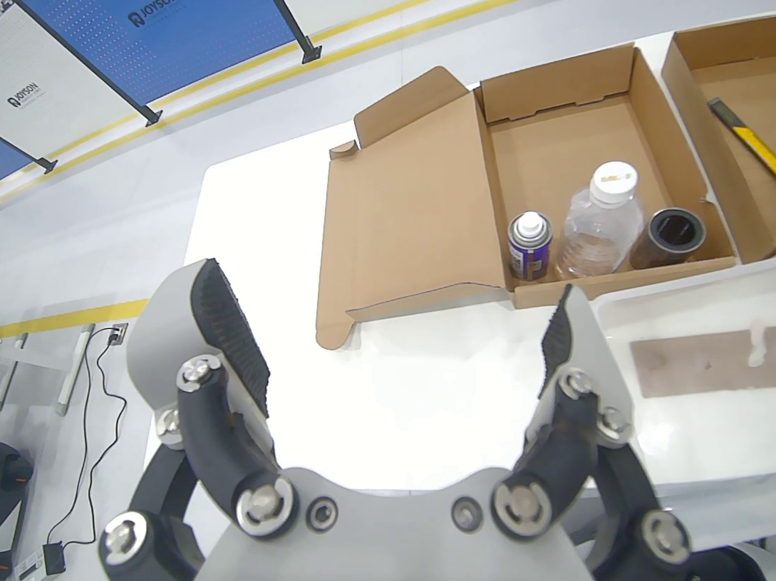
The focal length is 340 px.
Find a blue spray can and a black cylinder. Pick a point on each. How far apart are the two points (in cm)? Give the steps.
Blue spray can: pixel (530, 249), depth ≈ 35.0 cm
Black cylinder: pixel (675, 237), depth ≈ 33.6 cm
Offset in the image plane ≈ 14.7 cm
Depth offset = 35.0 - 33.6 = 1.4 cm
Straight-line distance = √(offset in the image plane² + depth offset²) = √(14.7² + 1.4²) = 14.8 cm
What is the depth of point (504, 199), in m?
0.476
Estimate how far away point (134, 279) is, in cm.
185.7
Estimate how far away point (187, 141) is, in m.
2.295
